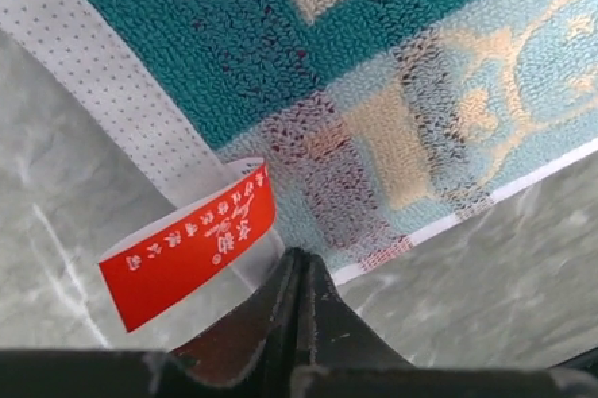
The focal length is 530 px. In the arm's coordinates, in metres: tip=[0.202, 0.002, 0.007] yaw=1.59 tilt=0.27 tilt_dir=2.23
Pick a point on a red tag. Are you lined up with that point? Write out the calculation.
Red tag: pixel (155, 271)
Spot straight below the gripper: (300, 255)
Offset right in the image: about -0.031 m
Offset up in the image: about 0.041 m (measured parallel to the ground, though from here the point appears below the landing spot)
Image right, in the arm's axes = (cos(yaw), sin(yaw)) = (cos(1.59), sin(1.59)) = (-0.019, 1.000)
Image up, in the arm's axes = (-sin(yaw), cos(yaw)) = (-1.000, -0.019)
Move = offset right * image right + offset up * image up = -0.031 * (-0.019, 1.000) + 0.041 * (-1.000, -0.019) = (-0.040, -0.032) m
Target = tip + move = (0.202, 0.002) + (-0.040, -0.032) = (0.162, -0.030) m
Length of the move = sqrt((-0.040)^2 + (-0.032)^2) = 0.051 m
Lined up (within 0.02 m)? 0.051 >= 0.02, so no
